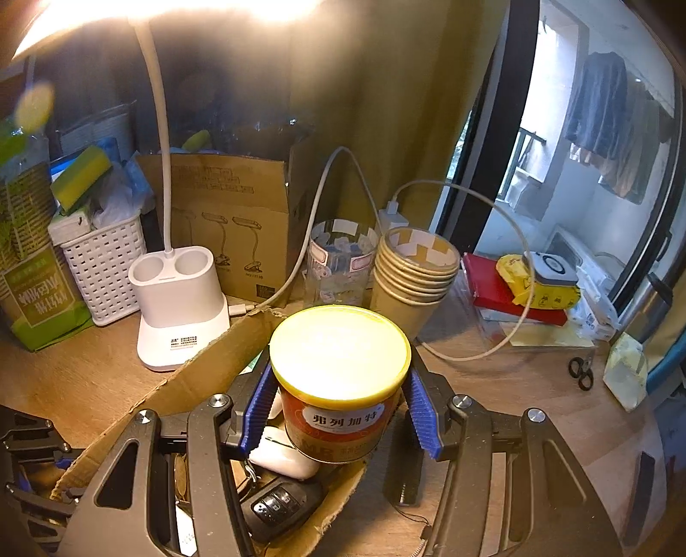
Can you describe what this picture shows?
A gripper holds a canister with a yellow lid above an open cardboard box on a wooden table, with a lamp, stacked cups, a white basket and other household items around it, and clothes hanging beyond a glass door.
Which is closest to the camera between the yellow lid at column 339, row 356 and point column 197, row 473?
Point column 197, row 473 is closest.
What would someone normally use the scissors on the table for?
Scissors are normally used for cutting things such as paper or tape.
Need depth of point column 428, row 135 from the camera. [metres]
Depth: 0.279 meters.
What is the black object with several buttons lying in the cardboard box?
It looks like a car key fob.
If I'm looking through this camera, how far away is the brown carton at column 232, row 214? [metres]
Approximately 0.227 meters.
